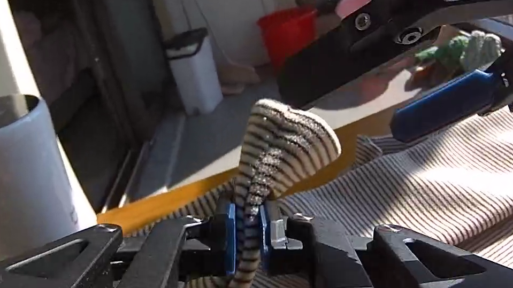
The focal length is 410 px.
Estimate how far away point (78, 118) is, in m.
2.320
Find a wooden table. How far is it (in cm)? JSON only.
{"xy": [157, 204], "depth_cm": 41.5}
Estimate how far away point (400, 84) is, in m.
1.802
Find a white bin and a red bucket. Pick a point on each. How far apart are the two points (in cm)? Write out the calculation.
White bin: at (192, 70), depth ~ 198.1 cm
Red bucket: at (288, 33), depth ~ 219.2 cm
Offset across the image ~ 55.0 cm
Depth offset = 219.2 - 198.1 = 21.1 cm
Straight-line distance = sqrt(offset across the image**2 + depth offset**2) = sqrt(55.0**2 + 21.1**2) = 58.9 cm
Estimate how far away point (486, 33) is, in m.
1.500
